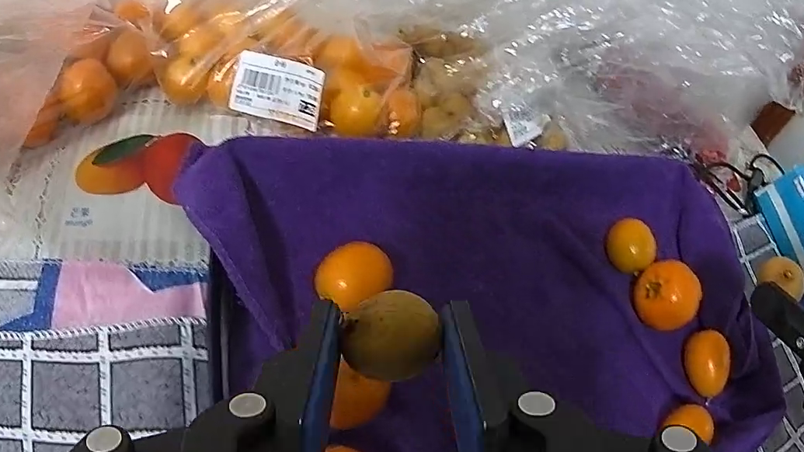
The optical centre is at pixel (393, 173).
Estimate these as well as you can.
I need the 3D location of the barcode label in the camera's coordinate frame (x forward, y left, z up). What is it in centimeters? (27.1, 6.4, 6.2)
